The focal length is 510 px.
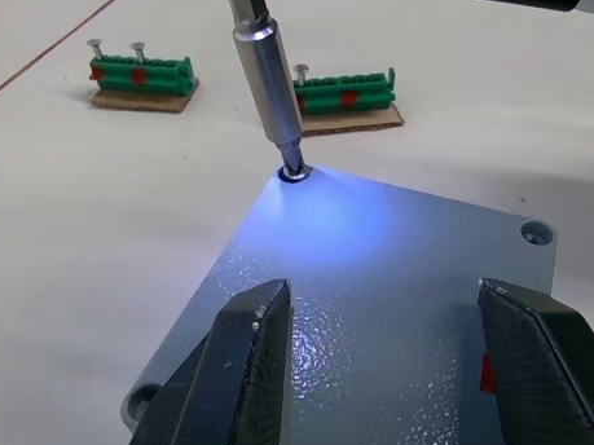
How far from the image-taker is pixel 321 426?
8.7cm

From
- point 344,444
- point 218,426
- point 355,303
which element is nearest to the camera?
point 218,426

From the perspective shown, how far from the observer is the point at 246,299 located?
0.082 m

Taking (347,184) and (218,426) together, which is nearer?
(218,426)

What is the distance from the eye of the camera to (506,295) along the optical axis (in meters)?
0.082

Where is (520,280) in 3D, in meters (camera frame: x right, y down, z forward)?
(0.048, 0.012, 0.106)

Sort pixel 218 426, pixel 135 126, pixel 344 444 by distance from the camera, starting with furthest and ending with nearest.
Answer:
pixel 135 126, pixel 344 444, pixel 218 426

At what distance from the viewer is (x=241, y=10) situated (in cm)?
10.0

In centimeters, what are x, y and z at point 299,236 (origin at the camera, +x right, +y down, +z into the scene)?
(0.1, 0.3, 11.8)

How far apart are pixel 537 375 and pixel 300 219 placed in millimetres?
67

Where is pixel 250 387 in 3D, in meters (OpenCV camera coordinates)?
(-0.006, 0.021, 0.063)

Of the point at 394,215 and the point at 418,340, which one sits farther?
the point at 394,215

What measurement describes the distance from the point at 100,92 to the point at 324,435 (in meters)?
0.218

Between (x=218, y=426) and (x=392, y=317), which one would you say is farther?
(x=392, y=317)

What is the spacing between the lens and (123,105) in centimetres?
24.7

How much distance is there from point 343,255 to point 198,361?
0.050m

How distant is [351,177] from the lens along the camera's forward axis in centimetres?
13.0

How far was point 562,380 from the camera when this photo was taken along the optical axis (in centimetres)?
6.1

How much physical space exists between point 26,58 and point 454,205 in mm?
257

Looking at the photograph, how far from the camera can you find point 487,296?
9.1cm

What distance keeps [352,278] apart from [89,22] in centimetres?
27.3

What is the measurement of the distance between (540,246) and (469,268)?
0.063 ft

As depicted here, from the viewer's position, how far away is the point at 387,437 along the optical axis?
8.5cm
